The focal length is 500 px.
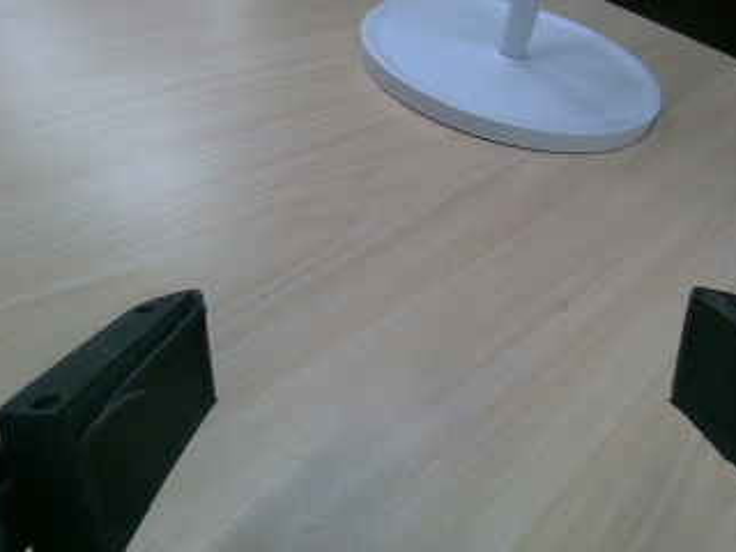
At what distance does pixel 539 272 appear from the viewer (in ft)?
0.702

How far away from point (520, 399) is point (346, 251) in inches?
3.52

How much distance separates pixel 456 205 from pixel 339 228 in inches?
2.36

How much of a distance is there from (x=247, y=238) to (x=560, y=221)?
147mm

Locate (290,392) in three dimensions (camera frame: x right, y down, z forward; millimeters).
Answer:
(-25, 37, 162)

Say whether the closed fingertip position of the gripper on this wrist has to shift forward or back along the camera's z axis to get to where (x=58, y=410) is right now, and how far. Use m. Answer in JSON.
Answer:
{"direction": "back", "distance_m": 0.055}

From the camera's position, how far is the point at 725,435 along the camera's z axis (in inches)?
3.04

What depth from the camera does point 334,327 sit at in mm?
181

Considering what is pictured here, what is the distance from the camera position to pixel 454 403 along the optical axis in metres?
0.166

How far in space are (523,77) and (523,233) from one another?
0.473ft

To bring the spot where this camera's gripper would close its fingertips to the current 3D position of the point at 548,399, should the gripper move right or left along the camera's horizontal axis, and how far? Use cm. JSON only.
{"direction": "right", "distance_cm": 4.8}

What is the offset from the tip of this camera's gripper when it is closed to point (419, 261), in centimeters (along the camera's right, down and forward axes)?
(0.6, -1.4, 9.6)

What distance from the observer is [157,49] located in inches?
11.80

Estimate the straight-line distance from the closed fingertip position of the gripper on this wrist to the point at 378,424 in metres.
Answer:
0.061

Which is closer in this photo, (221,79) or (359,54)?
(221,79)

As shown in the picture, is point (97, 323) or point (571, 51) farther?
point (571, 51)

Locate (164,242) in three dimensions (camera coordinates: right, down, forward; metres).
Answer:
(-0.079, -0.013, 0.198)

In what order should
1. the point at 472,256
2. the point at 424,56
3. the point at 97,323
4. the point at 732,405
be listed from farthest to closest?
the point at 424,56 > the point at 472,256 > the point at 97,323 > the point at 732,405

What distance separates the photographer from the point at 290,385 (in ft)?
0.537

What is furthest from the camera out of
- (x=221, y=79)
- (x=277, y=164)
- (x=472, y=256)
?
(x=221, y=79)

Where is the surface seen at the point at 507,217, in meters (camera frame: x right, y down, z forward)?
(0.067, -0.028, 0.236)

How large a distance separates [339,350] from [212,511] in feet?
0.206

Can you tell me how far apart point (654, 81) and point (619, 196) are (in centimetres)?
14.4

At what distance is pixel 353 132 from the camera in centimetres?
26.8

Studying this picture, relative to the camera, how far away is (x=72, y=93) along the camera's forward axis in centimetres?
25.8

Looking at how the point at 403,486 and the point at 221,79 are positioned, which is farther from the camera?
the point at 221,79

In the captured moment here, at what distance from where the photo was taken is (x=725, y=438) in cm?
7.7
